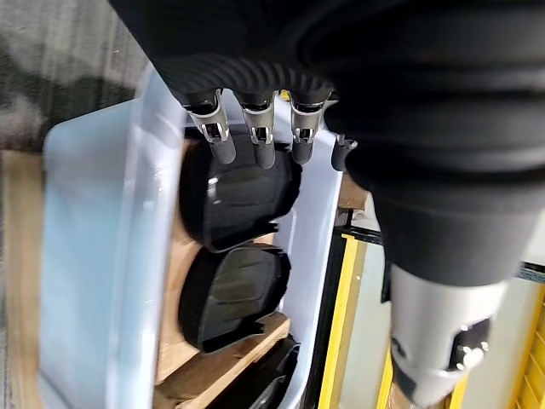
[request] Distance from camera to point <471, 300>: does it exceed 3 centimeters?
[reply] yes
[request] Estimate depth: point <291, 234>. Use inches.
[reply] about 15.8 inches
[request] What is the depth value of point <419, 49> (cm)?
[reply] about 4.4 centimeters
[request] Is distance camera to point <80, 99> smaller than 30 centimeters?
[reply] no
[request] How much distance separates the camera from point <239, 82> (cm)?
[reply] about 7.6 centimeters
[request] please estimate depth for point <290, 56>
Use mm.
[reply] about 60 millimeters
